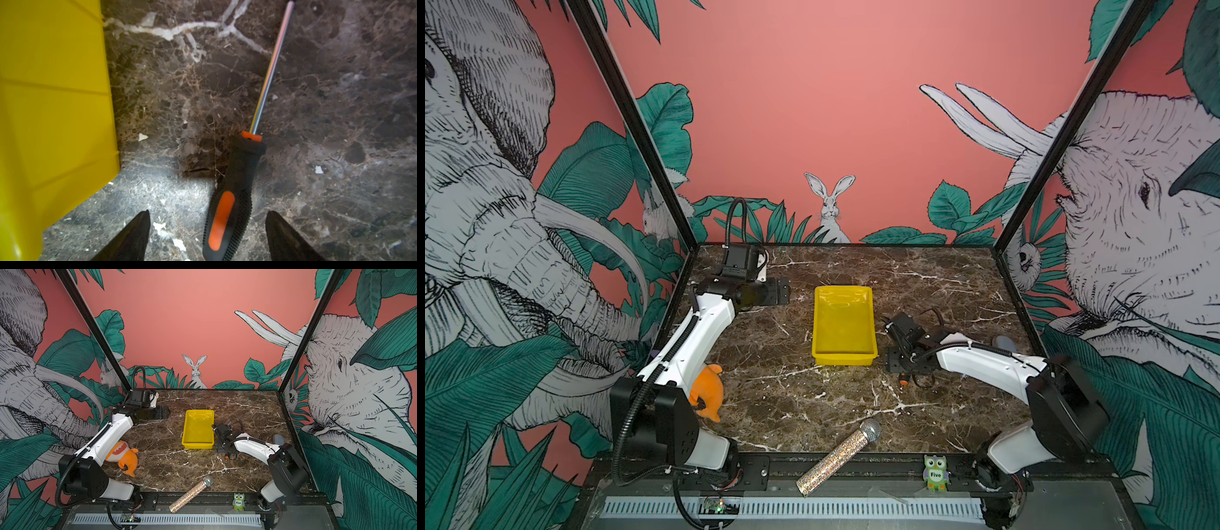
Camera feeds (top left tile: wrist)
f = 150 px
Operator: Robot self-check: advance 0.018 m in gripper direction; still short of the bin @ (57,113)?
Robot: No.
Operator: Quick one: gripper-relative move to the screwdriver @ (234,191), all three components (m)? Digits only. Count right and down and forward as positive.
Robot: (0.02, -0.01, 0.01)
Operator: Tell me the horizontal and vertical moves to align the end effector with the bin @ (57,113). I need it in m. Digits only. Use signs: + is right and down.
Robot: (-0.07, -0.06)
